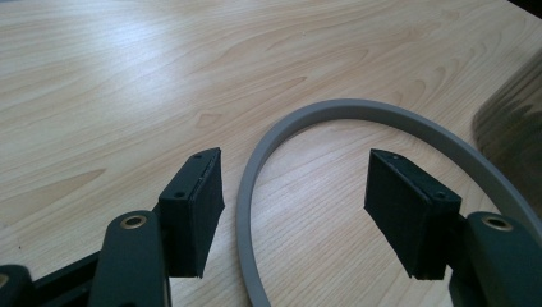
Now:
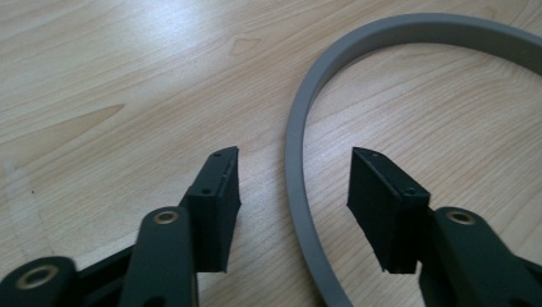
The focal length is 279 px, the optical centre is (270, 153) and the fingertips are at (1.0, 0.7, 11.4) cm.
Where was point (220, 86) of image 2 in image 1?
[187, 154]
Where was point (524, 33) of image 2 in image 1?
[418, 116]
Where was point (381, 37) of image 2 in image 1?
[318, 115]
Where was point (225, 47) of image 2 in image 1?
[192, 121]
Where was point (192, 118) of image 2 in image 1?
[163, 181]
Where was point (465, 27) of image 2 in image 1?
[378, 110]
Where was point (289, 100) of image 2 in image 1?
[243, 165]
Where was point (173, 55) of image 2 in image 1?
[149, 127]
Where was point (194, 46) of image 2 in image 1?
[167, 120]
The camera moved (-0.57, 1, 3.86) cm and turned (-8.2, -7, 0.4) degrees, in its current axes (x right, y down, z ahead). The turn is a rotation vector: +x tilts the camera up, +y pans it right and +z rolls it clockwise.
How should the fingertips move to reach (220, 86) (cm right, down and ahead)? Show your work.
Same point in image 1: (187, 154)
Lens distortion: small
With the camera's turn undone = (187, 154) rotated by (8.2, 7, -0.4) degrees = (222, 115)
Shift in y = 115 − 86 = 29 px
Pixels from centre = 115 − 153 = -38 px
Depth = (focal length × move down − pixels from centre × move ahead) / shift = (279 × 1 − (-38) × 3.86) / 29 = (279 − (-146.68)) / 29 = 425.68 / 29 = 14.7 cm
Right of the camera = (x − centre x) × depth / focal length = (220 − 270) × 14.7 / 279 = -2.6 cm
Down from the camera = (y − centre y) × depth / focal length = (86 − 153) × 14.7 / 279 = -3.5 cm
From the fingertips = (right, down, depth) − fingertips = (-2.6, -3.5, 14.7) − (1.0, 0.7, 11.4) = (-3.6, -4.2, 3.3) cm
Would closing now pinch that exact spot? no
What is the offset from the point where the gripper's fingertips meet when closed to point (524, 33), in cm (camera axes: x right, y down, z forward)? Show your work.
Same point in image 1: (418, 116)
Lens distortion: small
With the camera's turn undone = (418, 116) rotated by (8.2, 7, -0.4) degrees = (470, 68)
Shift in x = 470 − 524 = -54 px
Pixels from centre = 470 − 270 = 200 px
Depth = (focal length × move right − pixels from centre × move ahead) / shift = (279 × (-0.57) − 200 × 3.86) / (-54) = (-159.03 − 772) / (-54) = -931.03 / (-54) = 17.2 cm
Right of the camera ≈ 15.8 cm
Down from the camera ≈ -7.5 cm
From the fingertips = (right, down, depth) − fingertips = (15.8, -7.5, 17.2) − (1.0, 0.7, 11.4) = (14.8, -8.2, 5.8) cm
Would closing now pinch that exact spot? no
